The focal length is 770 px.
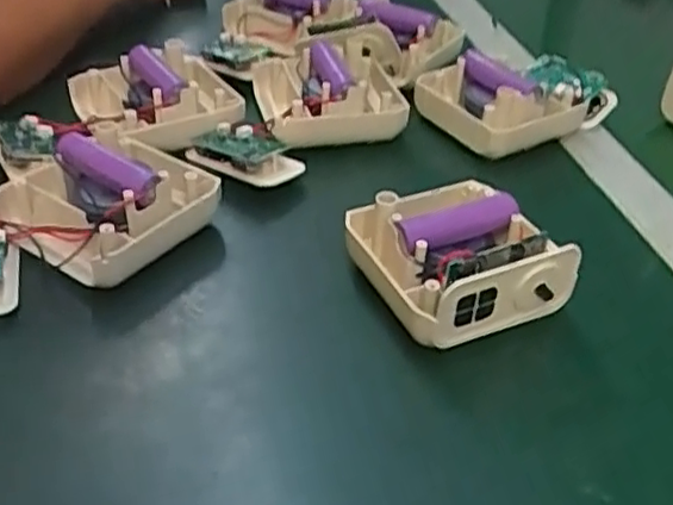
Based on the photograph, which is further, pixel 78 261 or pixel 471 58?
pixel 471 58

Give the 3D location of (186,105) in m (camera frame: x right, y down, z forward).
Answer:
(-0.103, -0.101, 0.525)

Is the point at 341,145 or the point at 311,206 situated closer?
the point at 311,206

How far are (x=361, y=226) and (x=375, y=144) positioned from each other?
5.58 inches

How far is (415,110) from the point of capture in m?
0.585

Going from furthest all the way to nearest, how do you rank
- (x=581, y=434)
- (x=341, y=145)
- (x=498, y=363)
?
(x=341, y=145), (x=498, y=363), (x=581, y=434)

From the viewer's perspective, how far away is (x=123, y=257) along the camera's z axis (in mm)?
389

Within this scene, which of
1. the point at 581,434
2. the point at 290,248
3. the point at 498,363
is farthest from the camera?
the point at 290,248

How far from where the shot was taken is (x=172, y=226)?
413 mm

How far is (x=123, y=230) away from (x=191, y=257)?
48 millimetres

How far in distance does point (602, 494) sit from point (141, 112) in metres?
0.367

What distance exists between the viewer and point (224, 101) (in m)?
0.551

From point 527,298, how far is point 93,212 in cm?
22.8

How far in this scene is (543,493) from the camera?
0.313 meters

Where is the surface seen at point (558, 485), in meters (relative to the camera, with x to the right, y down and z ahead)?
(0.090, 0.095, 0.316)

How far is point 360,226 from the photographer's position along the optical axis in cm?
42.5

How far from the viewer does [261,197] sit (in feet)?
1.541

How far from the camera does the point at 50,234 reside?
0.406 m

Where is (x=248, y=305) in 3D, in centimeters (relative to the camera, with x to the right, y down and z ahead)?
(-4.6, 2.7, 40.0)

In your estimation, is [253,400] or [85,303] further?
[85,303]

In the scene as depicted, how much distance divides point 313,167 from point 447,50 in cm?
20.4

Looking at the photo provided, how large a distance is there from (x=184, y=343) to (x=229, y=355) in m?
0.023

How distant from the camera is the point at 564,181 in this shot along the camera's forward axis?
0.518 metres
